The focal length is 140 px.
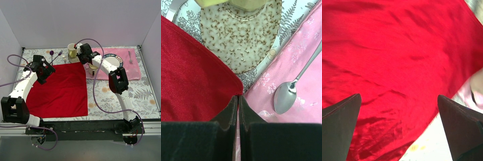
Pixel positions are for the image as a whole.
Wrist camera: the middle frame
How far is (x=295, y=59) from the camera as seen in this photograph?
206 mm

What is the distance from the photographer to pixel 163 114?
204 mm

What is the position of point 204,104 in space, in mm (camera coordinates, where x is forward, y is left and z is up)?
(207, 57, -37)

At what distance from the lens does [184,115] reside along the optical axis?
0.206m

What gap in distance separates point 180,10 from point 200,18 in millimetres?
38

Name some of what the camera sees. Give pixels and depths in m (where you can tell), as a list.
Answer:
- speckled saucer [239,42]: 0.204 m
- napkin [174,76]: 0.201 m
- counter [289,18]: 0.214 m
- silver spoon [286,97]: 0.211 m
- pale yellow cup [243,1]

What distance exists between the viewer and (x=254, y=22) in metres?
0.204

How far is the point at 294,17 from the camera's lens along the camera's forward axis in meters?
0.215

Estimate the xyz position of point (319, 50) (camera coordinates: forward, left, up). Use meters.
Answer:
(0.218, -0.125, 0.048)

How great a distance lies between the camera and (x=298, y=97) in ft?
0.715

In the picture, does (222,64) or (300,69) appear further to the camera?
(300,69)

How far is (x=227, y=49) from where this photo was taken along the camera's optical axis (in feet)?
0.668

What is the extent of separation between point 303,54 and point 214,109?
16.1 centimetres

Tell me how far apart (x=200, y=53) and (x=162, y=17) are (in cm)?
7.4

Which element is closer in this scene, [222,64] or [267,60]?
[222,64]

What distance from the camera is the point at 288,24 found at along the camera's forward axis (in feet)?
0.703

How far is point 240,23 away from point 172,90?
143mm
